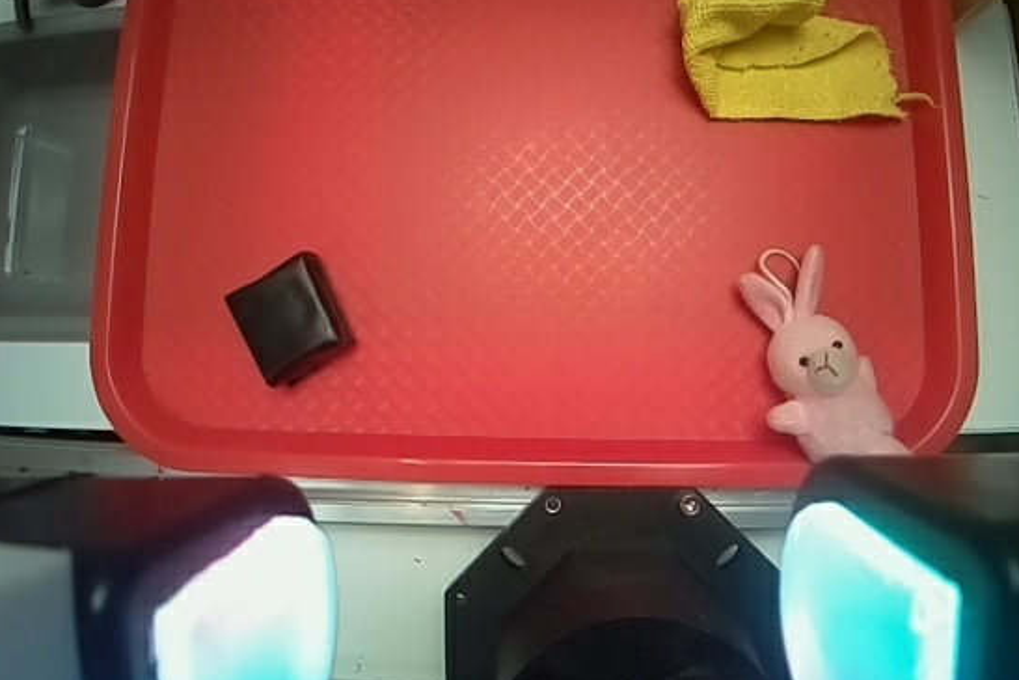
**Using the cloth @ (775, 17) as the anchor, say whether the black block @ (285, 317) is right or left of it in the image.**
left

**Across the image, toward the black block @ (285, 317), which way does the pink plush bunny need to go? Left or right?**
left

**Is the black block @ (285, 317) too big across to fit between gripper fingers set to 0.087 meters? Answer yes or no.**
no

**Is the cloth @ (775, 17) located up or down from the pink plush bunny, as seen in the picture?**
up

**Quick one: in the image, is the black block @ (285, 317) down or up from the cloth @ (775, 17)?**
down

